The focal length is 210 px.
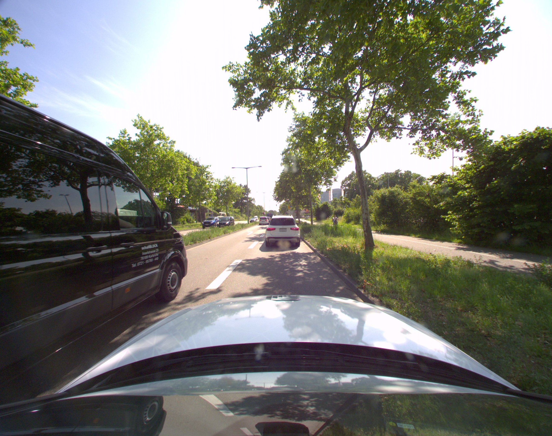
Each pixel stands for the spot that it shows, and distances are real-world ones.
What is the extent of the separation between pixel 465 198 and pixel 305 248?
27.8ft

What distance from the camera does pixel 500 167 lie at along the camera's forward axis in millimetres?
8931

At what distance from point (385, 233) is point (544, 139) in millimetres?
10785

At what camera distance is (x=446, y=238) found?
1197 centimetres

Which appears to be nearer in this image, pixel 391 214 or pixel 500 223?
pixel 500 223

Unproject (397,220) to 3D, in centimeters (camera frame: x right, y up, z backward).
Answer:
(1048, -31, -1848)

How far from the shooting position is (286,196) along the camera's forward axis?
5401 cm

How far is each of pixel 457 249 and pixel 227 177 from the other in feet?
175

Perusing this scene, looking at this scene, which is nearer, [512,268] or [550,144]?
[512,268]

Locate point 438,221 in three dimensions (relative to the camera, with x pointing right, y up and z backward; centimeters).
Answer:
(1138, -37, -1482)

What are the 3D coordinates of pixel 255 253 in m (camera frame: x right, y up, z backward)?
(-1.04, -1.54, -8.74)

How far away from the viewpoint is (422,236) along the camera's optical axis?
1371cm

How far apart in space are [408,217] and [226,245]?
579 inches

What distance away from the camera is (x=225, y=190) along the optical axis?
5218 cm

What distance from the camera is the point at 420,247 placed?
372 inches

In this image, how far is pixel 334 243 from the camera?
9464 millimetres

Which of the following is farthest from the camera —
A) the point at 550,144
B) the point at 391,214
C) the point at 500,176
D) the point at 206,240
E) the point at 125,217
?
the point at 391,214

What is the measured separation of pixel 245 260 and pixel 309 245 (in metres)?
4.06

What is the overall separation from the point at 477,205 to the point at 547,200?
202 cm

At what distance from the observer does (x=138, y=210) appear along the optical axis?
304 cm

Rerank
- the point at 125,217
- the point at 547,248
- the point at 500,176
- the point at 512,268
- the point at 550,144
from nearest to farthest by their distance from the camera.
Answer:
the point at 125,217 < the point at 512,268 < the point at 550,144 < the point at 547,248 < the point at 500,176

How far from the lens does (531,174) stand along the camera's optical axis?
27.4 feet

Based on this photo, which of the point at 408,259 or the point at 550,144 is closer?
the point at 408,259
